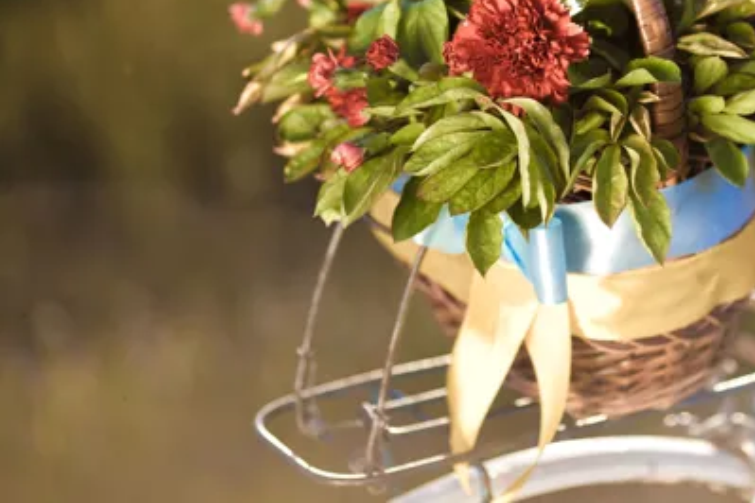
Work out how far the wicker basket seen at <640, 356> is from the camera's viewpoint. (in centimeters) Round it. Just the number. 109
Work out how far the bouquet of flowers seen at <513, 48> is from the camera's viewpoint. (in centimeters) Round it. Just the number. 100
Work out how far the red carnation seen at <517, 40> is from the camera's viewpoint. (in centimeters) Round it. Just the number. 100
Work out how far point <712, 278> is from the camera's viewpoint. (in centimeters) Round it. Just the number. 108
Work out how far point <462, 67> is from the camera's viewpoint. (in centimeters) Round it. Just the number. 102
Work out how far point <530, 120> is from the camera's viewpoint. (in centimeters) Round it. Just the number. 101
